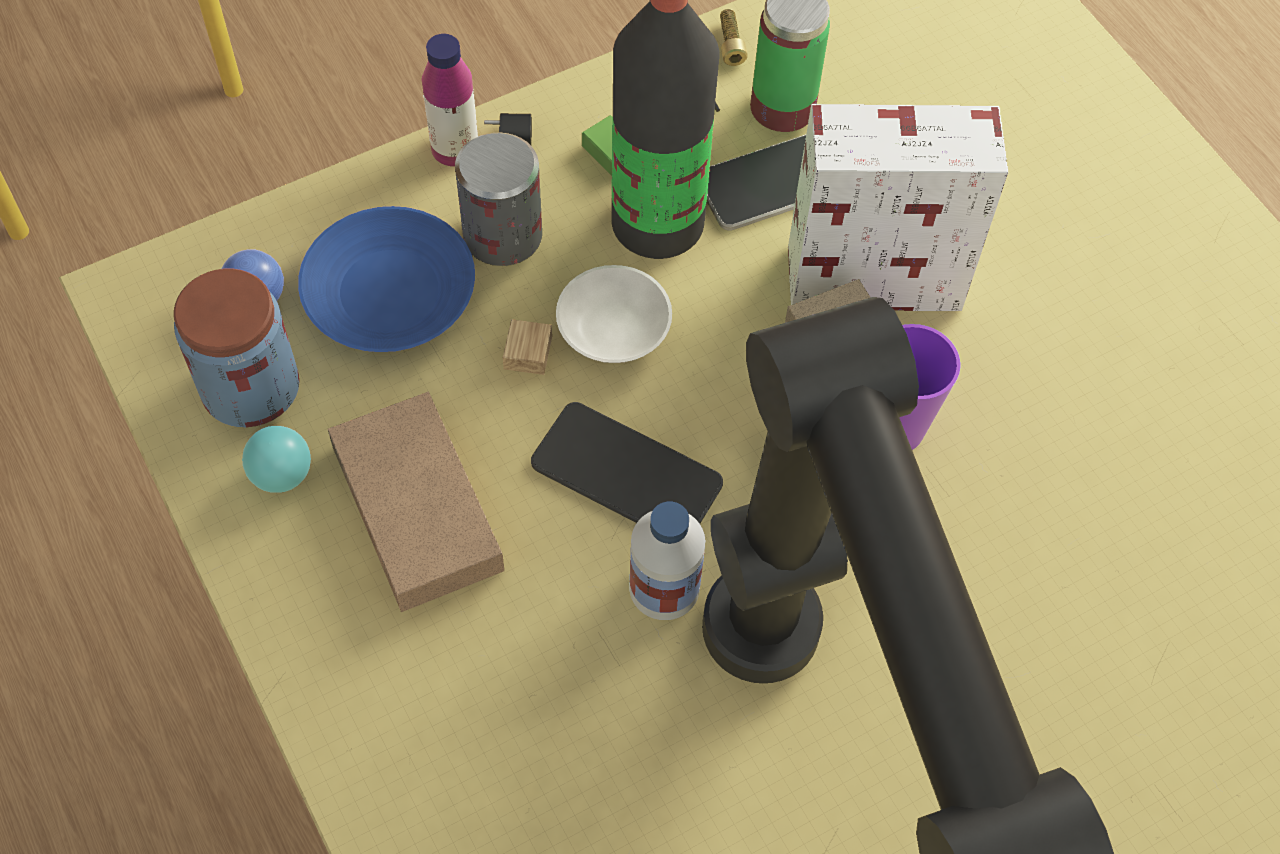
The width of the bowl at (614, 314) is 10 cm.
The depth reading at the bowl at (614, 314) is 154 cm.
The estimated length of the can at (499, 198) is 12 cm.
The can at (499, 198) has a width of 7 cm.
